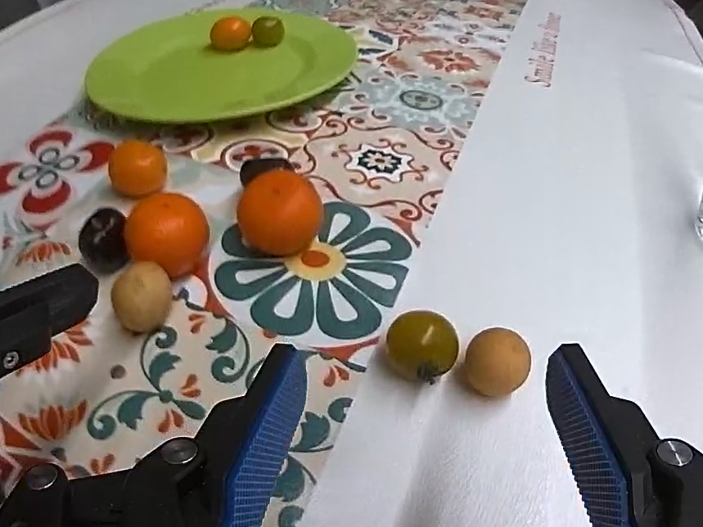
> Tell me if the green fruit at column 421, row 338 is wider than 50 mm.
A: No
B: Yes
A
> how far between the green plate at column 162, row 72 and the small orange fruit at column 166, row 231
A: 224 mm
B: 961 mm
C: 464 mm
A
> closer to camera: the small orange fruit at column 166, row 231 or the tan-orange round fruit at column 139, row 168?
A: the small orange fruit
B: the tan-orange round fruit
A
